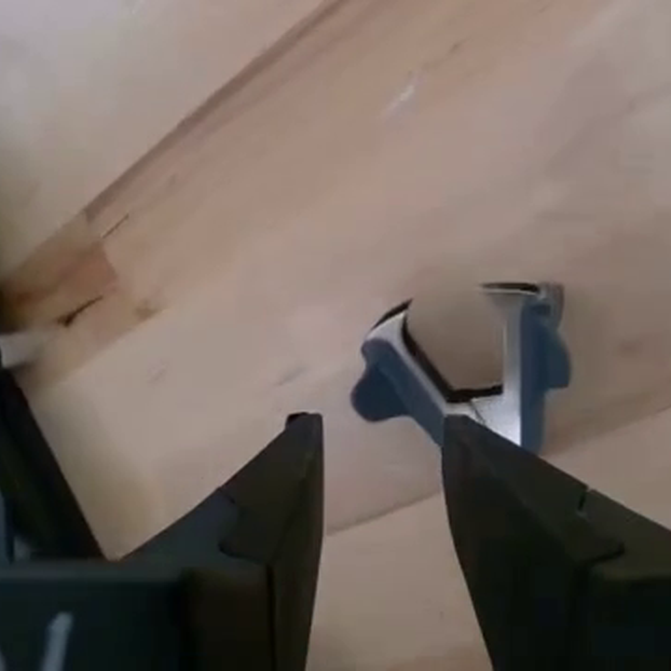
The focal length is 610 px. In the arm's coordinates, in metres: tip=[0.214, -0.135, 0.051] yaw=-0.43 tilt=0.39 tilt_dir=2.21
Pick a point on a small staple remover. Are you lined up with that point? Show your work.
Small staple remover: pixel (532, 366)
Spot straight below the gripper: (443, 376)
Error right in the image ≈ 0.023 m
Error up in the image ≈ 0.006 m
Image right, in the arm's axes = (cos(yaw), sin(yaw)) = (cos(-0.43), sin(-0.43)) = (0.909, -0.417)
Image up, in the arm's axes = (-sin(yaw), cos(yaw)) = (0.417, 0.909)
Move = error right × image right + error up × image up = 0.023 × (0.909, -0.417) + 0.006 × (0.417, 0.909) = (0.023, -0.004) m
New position = tip + move = (0.214, -0.135) + (0.023, -0.004) = (0.237, -0.139) m
Distance to move = √(0.023² + (-0.004)²) = 0.023 m
Lined up (within 0.02 m)? 0.023 ≥ 0.02, so no
